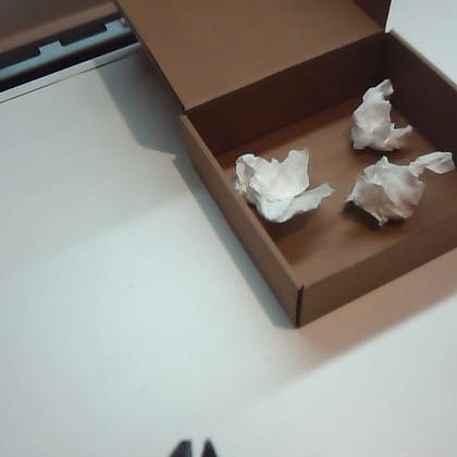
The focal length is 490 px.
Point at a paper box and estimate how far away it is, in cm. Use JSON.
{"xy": [399, 257], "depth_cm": 34.7}
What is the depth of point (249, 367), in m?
0.351
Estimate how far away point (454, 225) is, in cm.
35.0
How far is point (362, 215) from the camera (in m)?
0.407
